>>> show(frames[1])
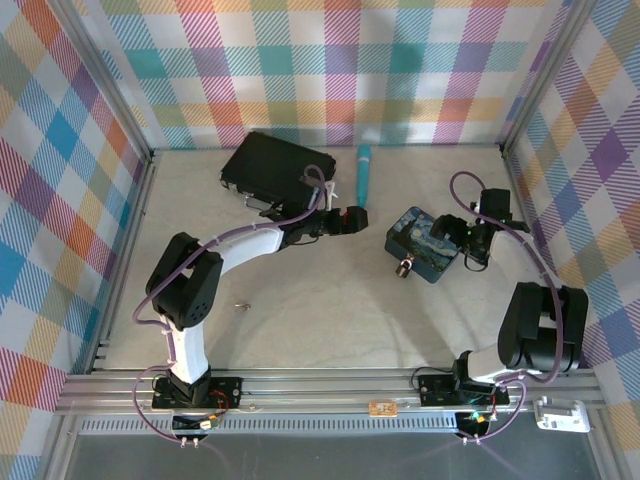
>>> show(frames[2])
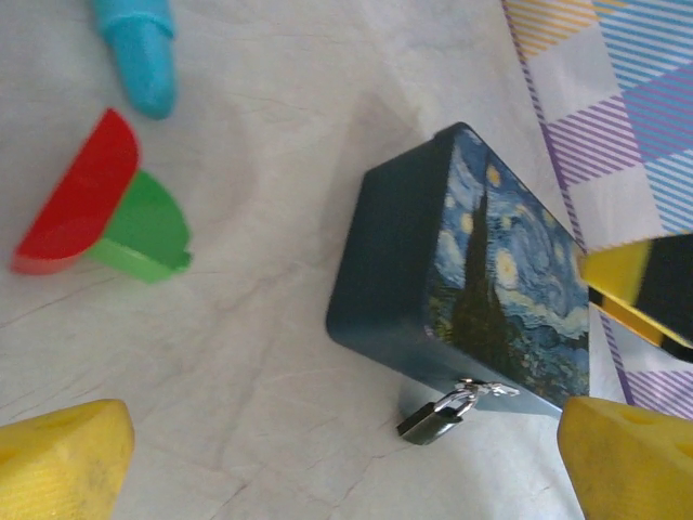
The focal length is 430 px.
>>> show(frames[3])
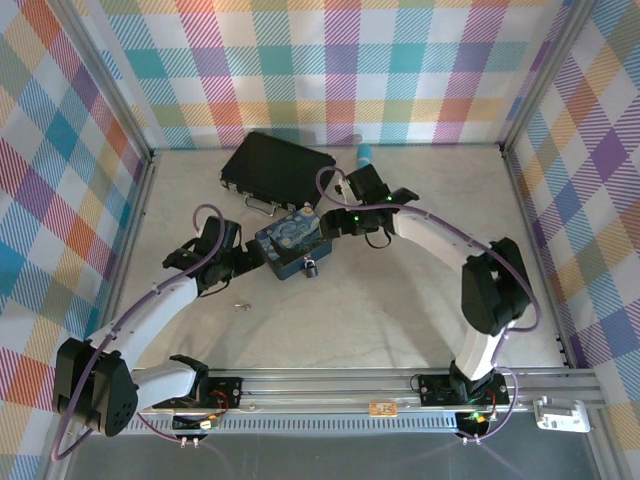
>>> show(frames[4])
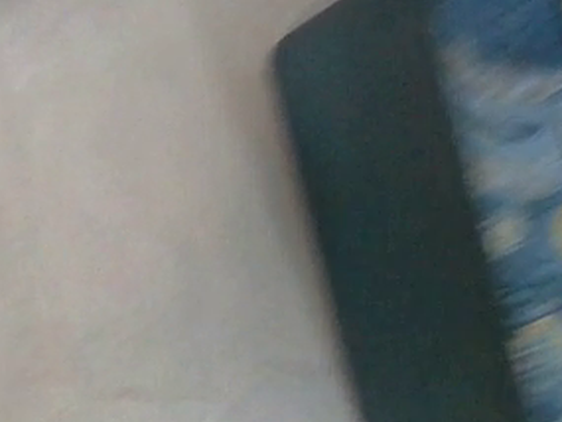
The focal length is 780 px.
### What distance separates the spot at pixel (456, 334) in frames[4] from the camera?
about 157 mm

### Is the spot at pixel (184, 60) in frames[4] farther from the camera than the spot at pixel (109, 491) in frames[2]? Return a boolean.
true

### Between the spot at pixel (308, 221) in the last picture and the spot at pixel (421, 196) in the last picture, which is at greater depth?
the spot at pixel (308, 221) in the last picture

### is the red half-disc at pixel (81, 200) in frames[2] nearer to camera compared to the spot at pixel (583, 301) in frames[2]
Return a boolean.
true

